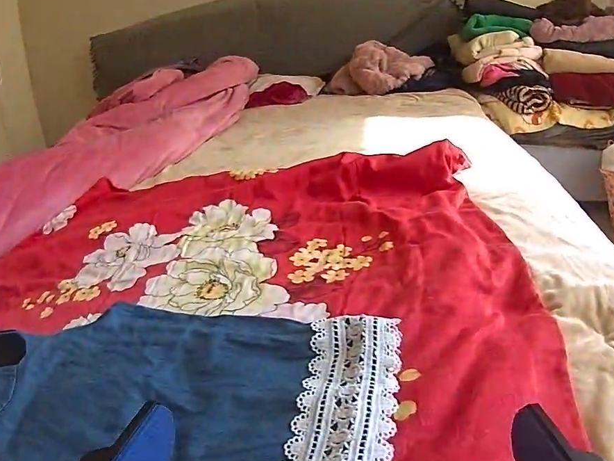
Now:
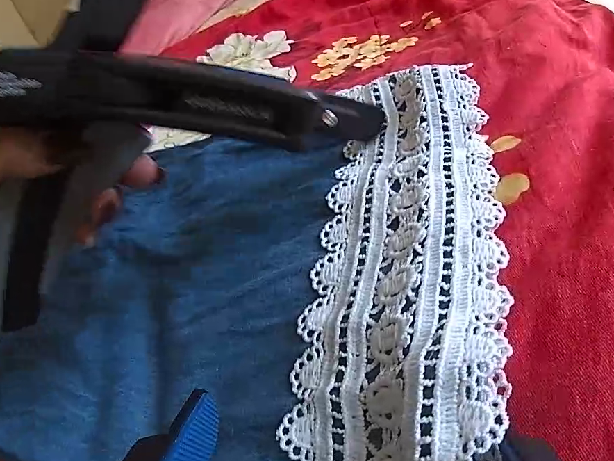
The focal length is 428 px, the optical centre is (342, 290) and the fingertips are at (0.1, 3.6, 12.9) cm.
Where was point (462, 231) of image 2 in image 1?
[370, 439]
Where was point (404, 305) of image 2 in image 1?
out of view
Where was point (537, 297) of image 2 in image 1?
out of view
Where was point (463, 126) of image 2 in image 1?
[384, 368]
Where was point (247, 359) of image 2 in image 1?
out of view
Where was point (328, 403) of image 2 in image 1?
out of view
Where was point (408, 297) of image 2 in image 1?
out of view
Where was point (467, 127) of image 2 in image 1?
[386, 368]
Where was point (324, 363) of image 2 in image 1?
out of view
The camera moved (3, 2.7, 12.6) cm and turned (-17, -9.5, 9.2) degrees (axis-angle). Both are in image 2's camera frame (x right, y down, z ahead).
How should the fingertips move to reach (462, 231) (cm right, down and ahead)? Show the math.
In image 1: (370, 439)
Lens distortion: too large to triangulate
Depth by eye: about 13.1 cm
Right of the camera = (x - centre x) * depth / focal length = (462 - 342) * 13.1 / 428 = 3.7 cm
Down from the camera = (y - centre y) * depth / focal length = (231 - 290) * 13.1 / 428 = -1.8 cm
From the fingertips = (right, down, depth) - fingertips = (3.7, -1.8, 13.1) - (0.1, 3.6, 12.9) = (3.6, -5.4, 0.2) cm
Between the fingers? no
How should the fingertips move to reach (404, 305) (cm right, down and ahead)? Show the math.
In image 1: out of view, so can't triangulate
Depth by eye: about 12.1 cm
Right of the camera = (x - centre x) * depth / focal length = (404 - 342) * 12.1 / 428 = 1.8 cm
Down from the camera = (y - centre y) * depth / focal length = (305 - 290) * 12.1 / 428 = 0.4 cm
From the fingertips = (right, down, depth) - fingertips = (1.8, 0.4, 12.1) - (0.1, 3.6, 12.9) = (1.7, -3.2, -0.8) cm
Between the fingers? no
